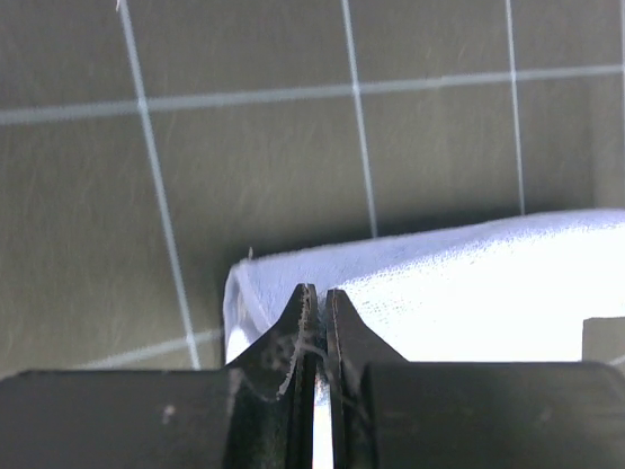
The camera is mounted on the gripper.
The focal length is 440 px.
**Question:** how far the spot at pixel x=230, y=359 from the spot at pixel x=197, y=176
Report lengths in metres. Just the number.
**Answer:** 0.087

**Question:** Find which of the spot at pixel x=55, y=275 and the spot at pixel x=295, y=185 lies farther from the camera.
**Answer:** spot at pixel x=295, y=185

**Question:** What distance separates the spot at pixel x=230, y=359 from the camera in metres? Just the number.
**Answer:** 0.210

**Question:** The spot at pixel x=35, y=332 from the spot at pixel x=55, y=275, distance in metres? Just the number.
**Answer:** 0.025

**Question:** What depth does the camera see the spot at pixel x=324, y=265 at in metres? Just the number.
**Answer:** 0.190

